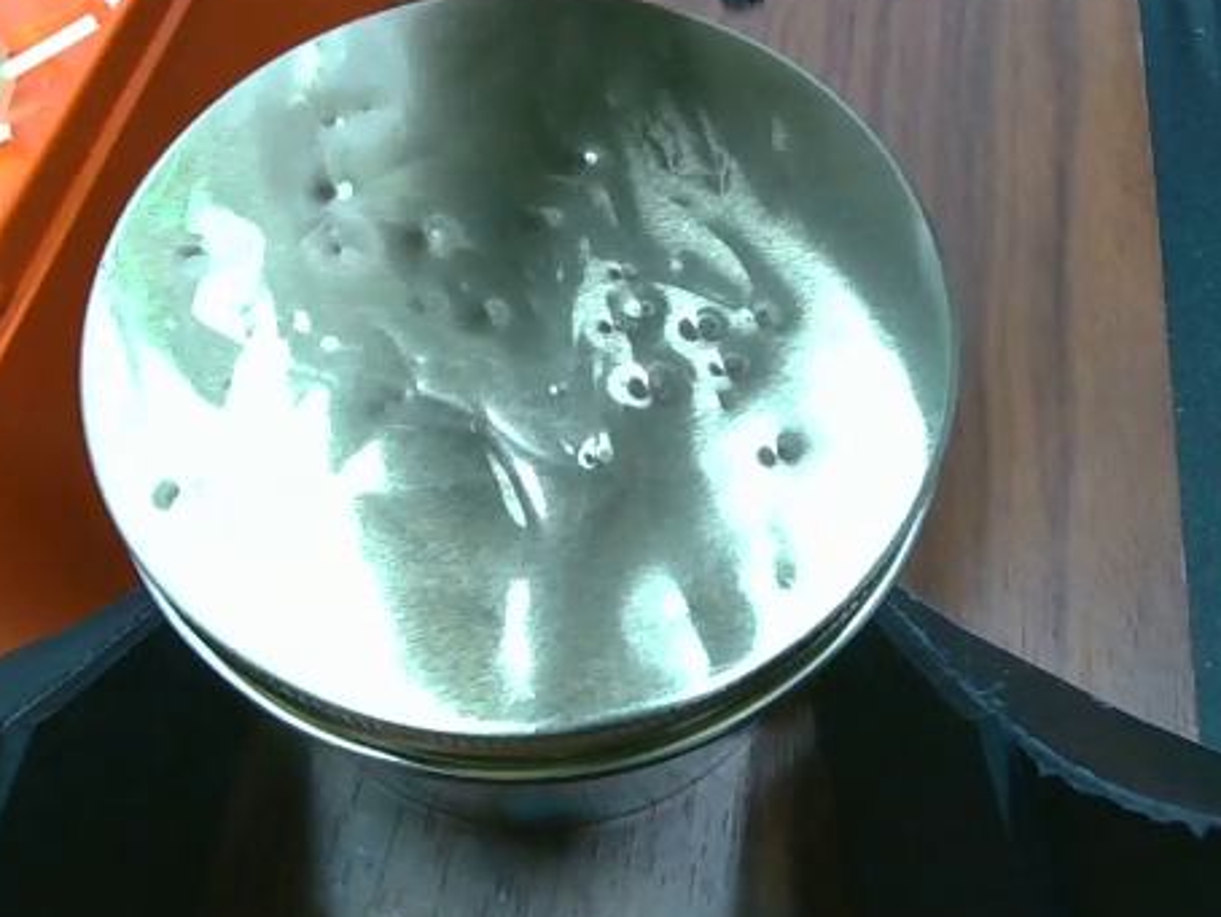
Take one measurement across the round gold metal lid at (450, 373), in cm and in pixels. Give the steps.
Physical size: about 7.9 cm
Opposite edges: (82, 373), (956, 373)
Size in the image = 956 - 82 = 874 px
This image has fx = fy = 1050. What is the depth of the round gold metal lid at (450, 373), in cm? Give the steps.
Depth = focal length * physical size / size in the image = 1050 * 7.9 / 874 = 9.5 cm
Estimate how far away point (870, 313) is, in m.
0.097
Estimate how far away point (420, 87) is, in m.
0.111
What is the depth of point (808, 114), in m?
0.108
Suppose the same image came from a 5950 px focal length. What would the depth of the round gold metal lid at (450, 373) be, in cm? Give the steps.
Depth = focal length * physical size / size in the image = 5950 * 7.9 / 874 = 53.8 cm
